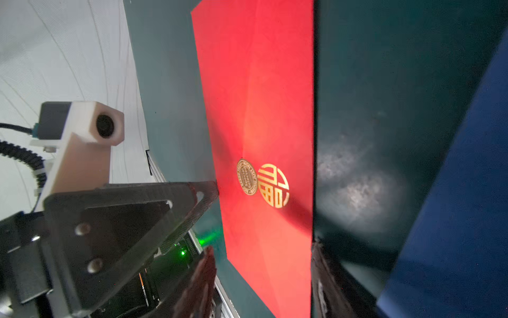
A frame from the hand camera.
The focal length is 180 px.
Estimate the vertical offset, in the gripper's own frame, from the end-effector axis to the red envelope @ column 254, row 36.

0.098 m up

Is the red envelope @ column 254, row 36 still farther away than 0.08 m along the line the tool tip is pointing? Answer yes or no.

No

